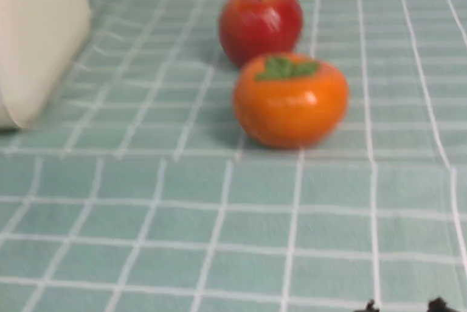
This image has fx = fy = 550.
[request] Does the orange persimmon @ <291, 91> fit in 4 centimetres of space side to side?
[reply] No.
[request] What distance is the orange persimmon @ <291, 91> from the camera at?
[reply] Around 38.3 centimetres.
